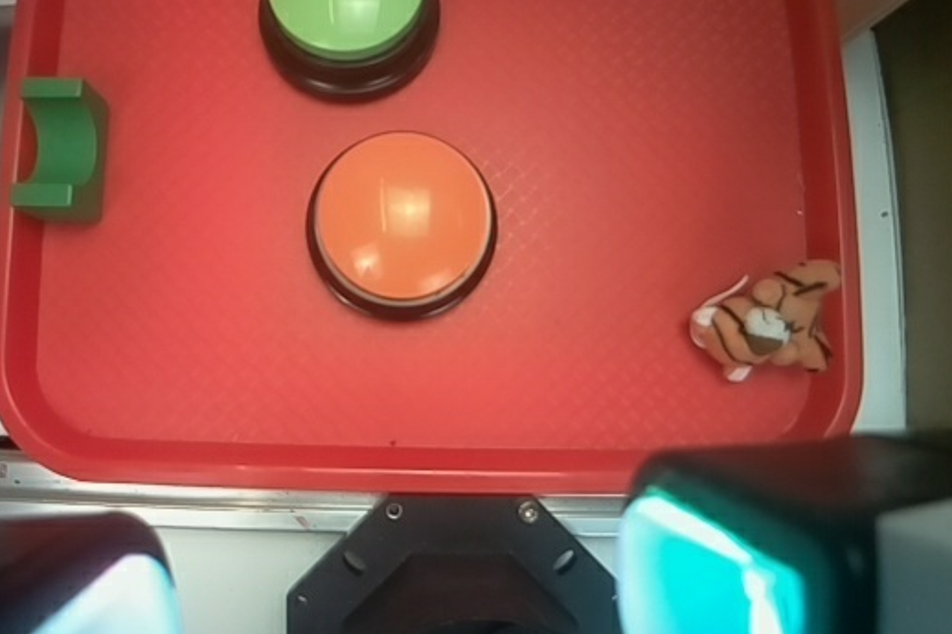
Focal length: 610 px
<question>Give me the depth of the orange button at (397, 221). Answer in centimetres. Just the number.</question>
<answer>25.4</answer>
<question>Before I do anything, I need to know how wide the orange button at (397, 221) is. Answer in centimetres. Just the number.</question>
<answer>7.9</answer>
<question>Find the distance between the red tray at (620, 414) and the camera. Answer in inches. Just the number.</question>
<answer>11.3</answer>
